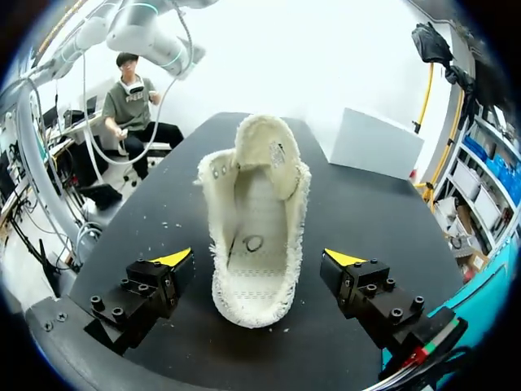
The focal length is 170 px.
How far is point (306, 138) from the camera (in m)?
0.50
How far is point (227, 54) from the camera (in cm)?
110.5
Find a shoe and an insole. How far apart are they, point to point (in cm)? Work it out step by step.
Shoe: at (247, 230), depth ≈ 20.3 cm
Insole: at (257, 254), depth ≈ 17.8 cm
Gap in the image plane ≈ 2.6 cm
Depth gap = 20.3 - 17.8 = 2.5 cm
Distance = √(gap in the image plane² + depth gap²) = √(2.6² + 2.5²) = 3.6 cm
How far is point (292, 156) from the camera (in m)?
0.15
